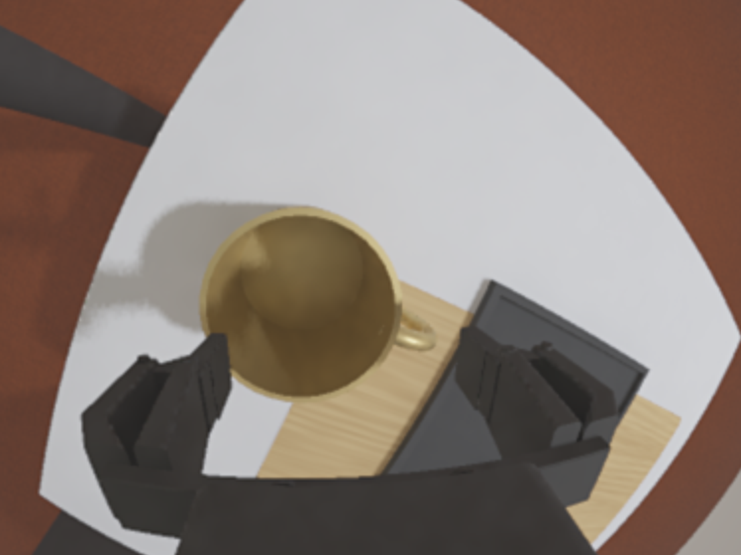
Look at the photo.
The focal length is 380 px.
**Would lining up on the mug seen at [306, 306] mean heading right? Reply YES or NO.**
NO

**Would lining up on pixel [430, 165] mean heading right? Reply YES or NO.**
YES

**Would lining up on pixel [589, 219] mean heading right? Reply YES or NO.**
YES

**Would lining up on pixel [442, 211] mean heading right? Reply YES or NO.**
YES

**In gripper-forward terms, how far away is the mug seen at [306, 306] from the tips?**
The mug seen at [306, 306] is 5 inches ahead.

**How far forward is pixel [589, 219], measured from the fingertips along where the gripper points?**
That'd be 5 inches.

